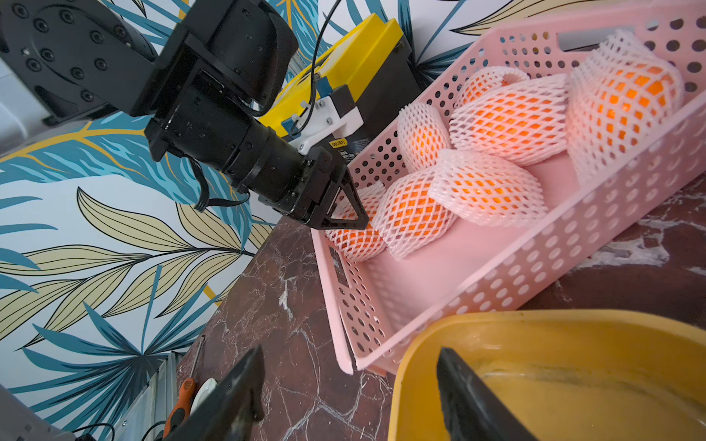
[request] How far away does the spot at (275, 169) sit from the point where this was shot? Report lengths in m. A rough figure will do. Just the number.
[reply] 0.23
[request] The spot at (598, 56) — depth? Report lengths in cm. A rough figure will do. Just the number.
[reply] 22
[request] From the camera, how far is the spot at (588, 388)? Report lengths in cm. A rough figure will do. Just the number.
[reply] 16
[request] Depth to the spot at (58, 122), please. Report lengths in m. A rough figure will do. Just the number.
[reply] 0.16
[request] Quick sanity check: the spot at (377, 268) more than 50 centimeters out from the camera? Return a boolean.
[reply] False
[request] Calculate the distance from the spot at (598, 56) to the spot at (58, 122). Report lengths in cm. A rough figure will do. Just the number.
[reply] 41
